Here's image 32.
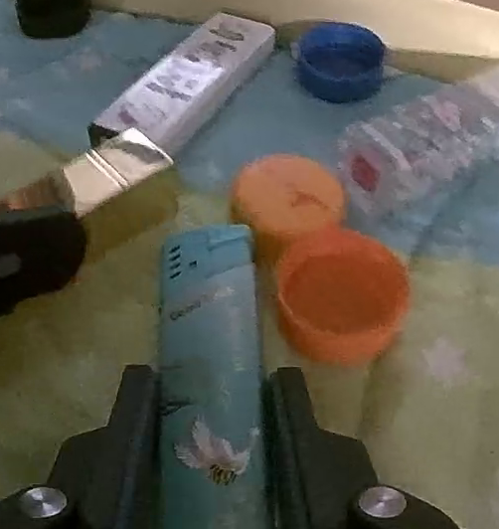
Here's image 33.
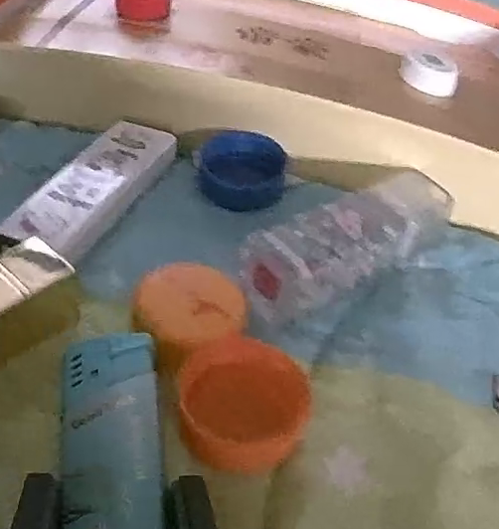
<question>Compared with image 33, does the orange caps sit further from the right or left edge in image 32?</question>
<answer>Left.</answer>
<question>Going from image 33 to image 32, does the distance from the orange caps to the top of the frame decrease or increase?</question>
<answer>Decrease.</answer>
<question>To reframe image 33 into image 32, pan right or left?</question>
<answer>Left.</answer>
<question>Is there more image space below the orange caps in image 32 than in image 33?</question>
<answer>Yes.</answer>
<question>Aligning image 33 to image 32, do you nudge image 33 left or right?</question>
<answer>Right.</answer>
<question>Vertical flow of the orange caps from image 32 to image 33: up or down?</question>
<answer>Down.</answer>
